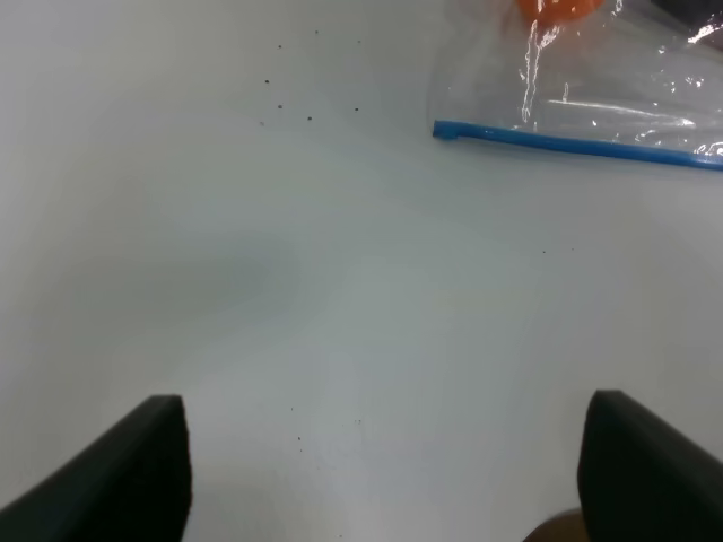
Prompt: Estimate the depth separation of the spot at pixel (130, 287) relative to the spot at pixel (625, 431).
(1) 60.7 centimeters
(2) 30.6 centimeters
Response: 2

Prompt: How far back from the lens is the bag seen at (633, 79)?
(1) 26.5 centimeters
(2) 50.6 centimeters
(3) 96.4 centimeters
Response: 2

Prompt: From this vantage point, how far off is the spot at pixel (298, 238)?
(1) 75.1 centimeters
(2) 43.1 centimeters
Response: 2

